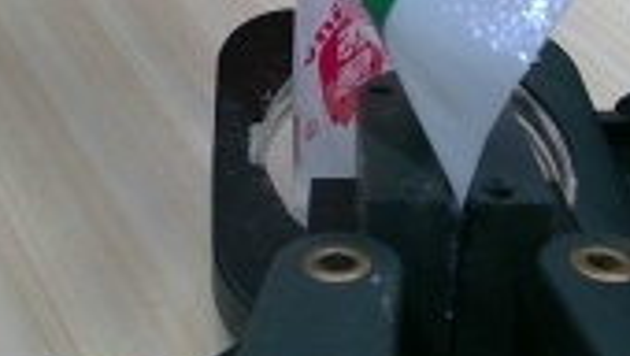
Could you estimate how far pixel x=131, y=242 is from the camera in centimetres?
22
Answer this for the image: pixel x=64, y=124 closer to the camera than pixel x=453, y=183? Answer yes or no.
No.
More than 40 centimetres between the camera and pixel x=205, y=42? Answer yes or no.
No.
